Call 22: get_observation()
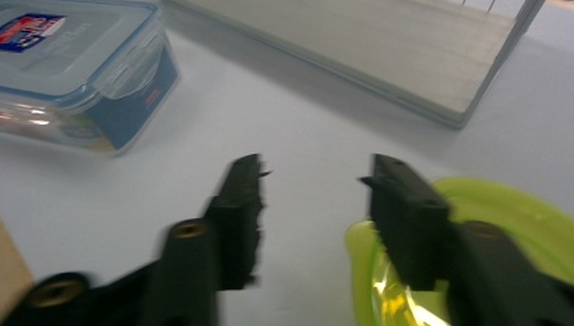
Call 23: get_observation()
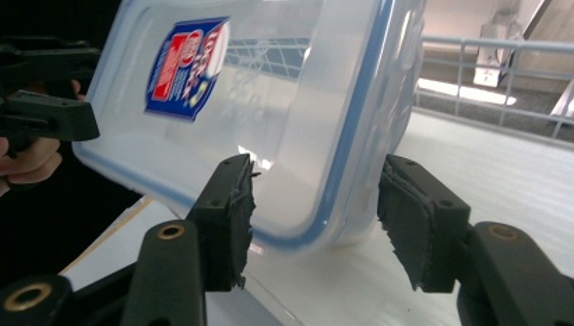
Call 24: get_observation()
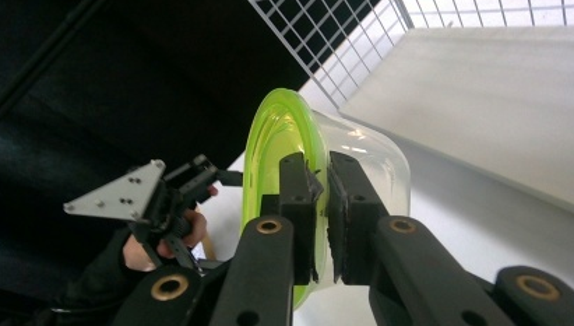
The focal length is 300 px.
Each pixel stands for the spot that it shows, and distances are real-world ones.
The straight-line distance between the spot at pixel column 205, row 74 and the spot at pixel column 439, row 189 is 1087 mm.
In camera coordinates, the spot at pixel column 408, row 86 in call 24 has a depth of 342 mm.
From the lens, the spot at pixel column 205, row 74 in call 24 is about 1185 mm away.
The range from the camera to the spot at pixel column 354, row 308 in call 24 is 259 mm.
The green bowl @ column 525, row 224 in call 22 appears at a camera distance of 184 mm.
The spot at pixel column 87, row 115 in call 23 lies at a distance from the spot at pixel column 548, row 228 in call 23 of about 428 mm.
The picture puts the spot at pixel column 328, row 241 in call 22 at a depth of 193 mm.
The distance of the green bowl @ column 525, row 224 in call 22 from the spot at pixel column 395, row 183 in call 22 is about 157 mm.
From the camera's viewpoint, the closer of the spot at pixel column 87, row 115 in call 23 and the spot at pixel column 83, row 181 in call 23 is the spot at pixel column 87, row 115 in call 23.
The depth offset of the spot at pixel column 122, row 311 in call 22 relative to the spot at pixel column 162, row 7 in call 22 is -320 mm.
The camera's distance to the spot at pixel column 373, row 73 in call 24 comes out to 398 mm.
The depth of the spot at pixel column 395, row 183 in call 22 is 84 mm.
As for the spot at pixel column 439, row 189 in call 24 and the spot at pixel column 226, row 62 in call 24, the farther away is the spot at pixel column 226, row 62 in call 24.
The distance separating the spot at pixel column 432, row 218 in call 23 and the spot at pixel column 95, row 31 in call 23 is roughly 1240 mm.
